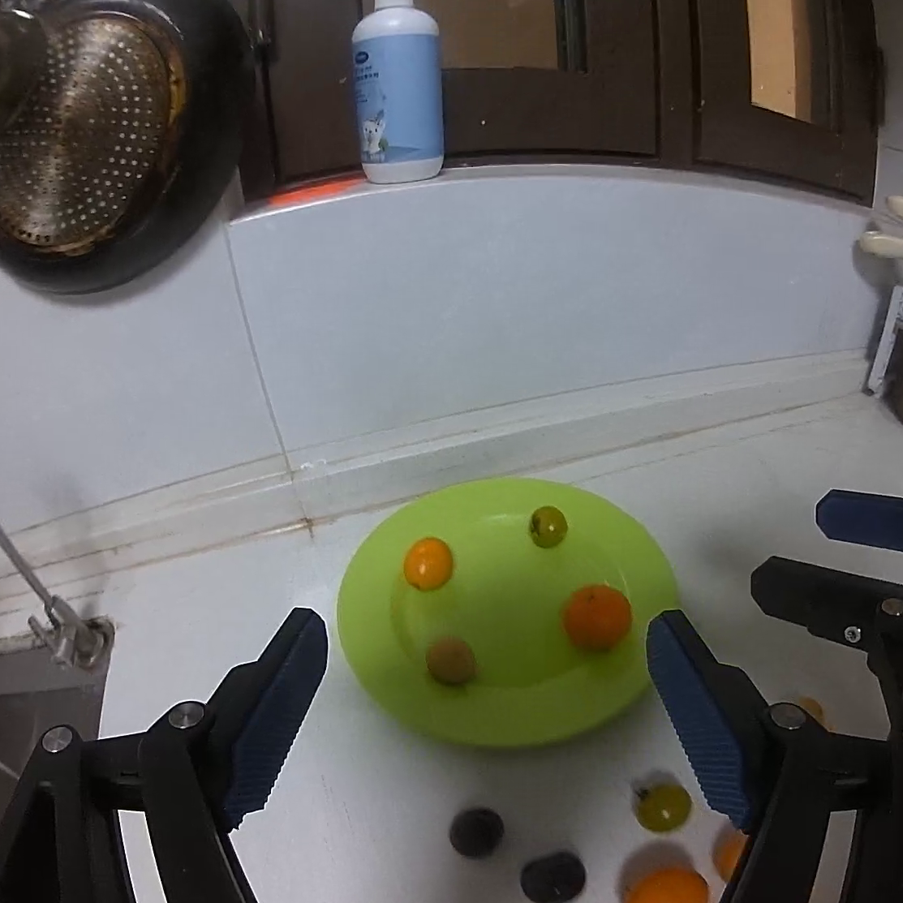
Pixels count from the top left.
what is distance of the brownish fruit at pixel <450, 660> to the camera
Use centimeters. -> I'd estimate 26.4 cm.
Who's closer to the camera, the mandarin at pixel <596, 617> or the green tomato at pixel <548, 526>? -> The mandarin is closer to the camera.
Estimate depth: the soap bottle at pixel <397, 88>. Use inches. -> Depth: 9.5 in.
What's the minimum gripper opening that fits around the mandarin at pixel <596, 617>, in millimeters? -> Probably around 42 mm.
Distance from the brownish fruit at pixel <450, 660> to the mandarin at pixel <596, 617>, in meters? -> About 0.086 m, straight-line.
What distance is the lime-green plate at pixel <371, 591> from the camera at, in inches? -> Close to 12.5 in.
